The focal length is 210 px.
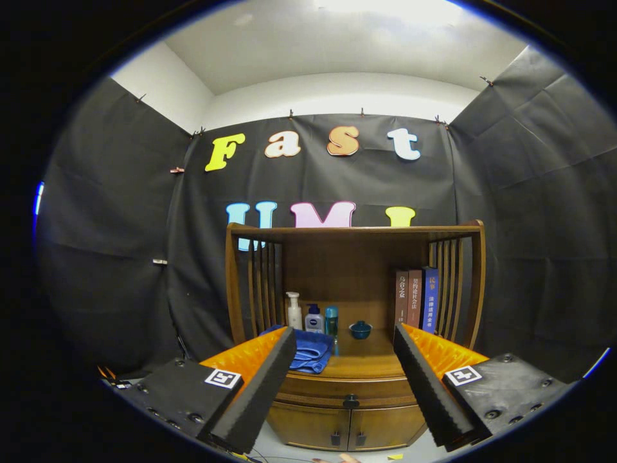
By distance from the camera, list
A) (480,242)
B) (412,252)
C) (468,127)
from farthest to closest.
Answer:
1. (468,127)
2. (412,252)
3. (480,242)

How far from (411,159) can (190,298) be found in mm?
1718

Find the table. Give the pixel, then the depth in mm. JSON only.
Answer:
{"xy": [361, 366], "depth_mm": 392}

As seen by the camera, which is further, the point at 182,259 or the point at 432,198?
the point at 182,259

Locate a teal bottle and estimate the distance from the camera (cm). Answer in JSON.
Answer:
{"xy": [331, 321], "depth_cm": 55.7}

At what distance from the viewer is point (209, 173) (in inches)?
50.76

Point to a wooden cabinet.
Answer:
(346, 424)

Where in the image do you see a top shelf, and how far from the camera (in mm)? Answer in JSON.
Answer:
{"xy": [352, 229], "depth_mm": 384}

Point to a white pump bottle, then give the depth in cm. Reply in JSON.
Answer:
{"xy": [294, 311], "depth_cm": 59.5}

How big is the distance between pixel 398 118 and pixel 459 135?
0.480m

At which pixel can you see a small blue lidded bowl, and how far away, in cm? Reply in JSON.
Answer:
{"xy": [360, 330], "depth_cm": 54.8}

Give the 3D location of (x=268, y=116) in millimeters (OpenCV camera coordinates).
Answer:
(-367, -1054, 1444)

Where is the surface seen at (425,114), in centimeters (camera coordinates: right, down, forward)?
(88.7, -112.9, 126.3)

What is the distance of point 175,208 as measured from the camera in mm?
1203

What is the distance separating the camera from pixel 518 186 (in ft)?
1.871

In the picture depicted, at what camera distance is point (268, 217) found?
3.819ft

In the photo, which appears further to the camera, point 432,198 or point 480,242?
point 432,198

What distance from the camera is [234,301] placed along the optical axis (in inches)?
16.42

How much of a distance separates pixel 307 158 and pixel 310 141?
171 millimetres

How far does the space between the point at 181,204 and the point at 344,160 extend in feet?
3.640

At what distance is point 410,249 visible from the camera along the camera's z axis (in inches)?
26.29

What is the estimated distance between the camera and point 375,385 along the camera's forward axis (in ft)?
1.021

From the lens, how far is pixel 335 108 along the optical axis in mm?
1387
